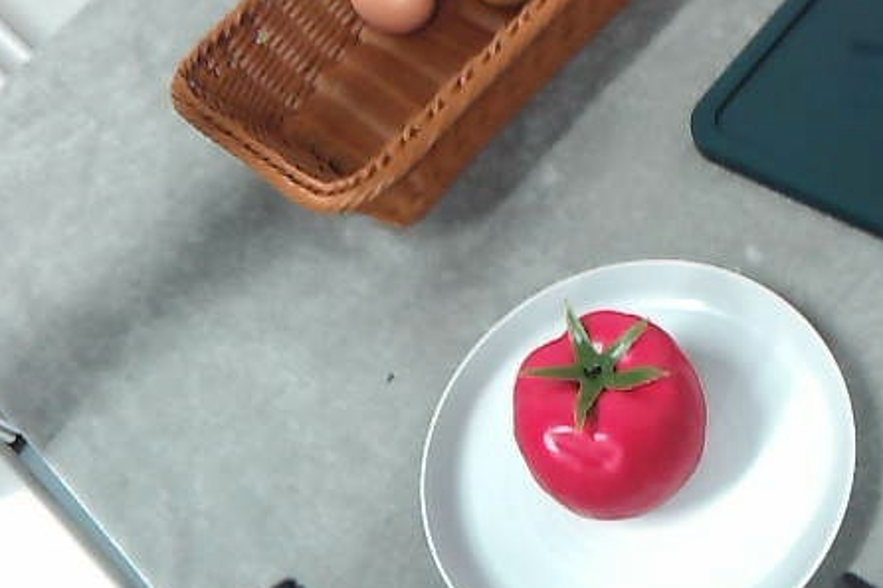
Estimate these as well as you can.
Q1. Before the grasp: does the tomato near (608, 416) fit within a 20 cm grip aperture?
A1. Yes.

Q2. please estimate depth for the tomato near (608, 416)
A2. 0.333 m.

